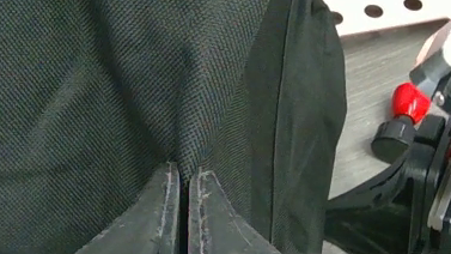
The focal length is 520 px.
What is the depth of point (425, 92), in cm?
23.3
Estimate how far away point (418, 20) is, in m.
0.52
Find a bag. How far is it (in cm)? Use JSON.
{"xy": [79, 25], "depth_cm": 15.3}
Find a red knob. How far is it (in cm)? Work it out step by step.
Location: (403, 103)
Edge pixels: (393, 96), (429, 110)
Size in pixels = √((429 − 393)² + (110 − 96)²) = 39 px
Real size ≈ 3.4 cm
Depth = focal length × real size ÷ size in pixels = 520 × 3.4 ÷ 39 = 45.3 cm
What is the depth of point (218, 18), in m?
0.13
